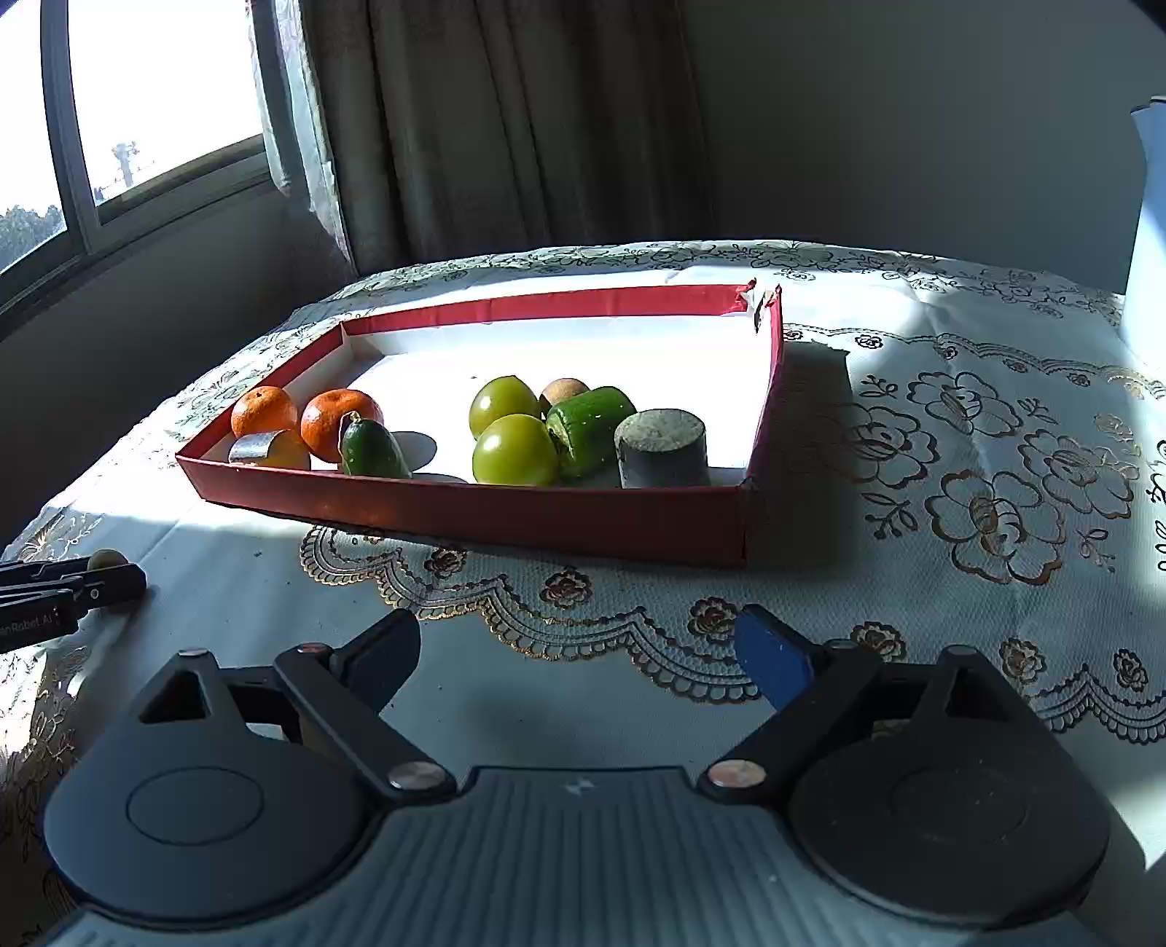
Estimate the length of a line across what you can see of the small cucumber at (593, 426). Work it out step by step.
Real span ≈ 3.1 cm
Edge pixels: (583, 393), (605, 464)
Span in the image = √((605 - 583)² + (464 - 393)²) = 74 px
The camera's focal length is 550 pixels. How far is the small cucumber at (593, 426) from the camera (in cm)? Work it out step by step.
Depth = focal length × real span / span in the image = 550 × 3.1 / 74 = 23.0 cm
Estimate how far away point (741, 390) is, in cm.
26.3
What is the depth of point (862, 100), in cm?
78.7
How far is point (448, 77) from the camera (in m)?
0.658
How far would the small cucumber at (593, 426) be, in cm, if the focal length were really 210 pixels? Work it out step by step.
Depth = focal length × real span / span in the image = 210 × 3.1 / 74 = 8.8 cm
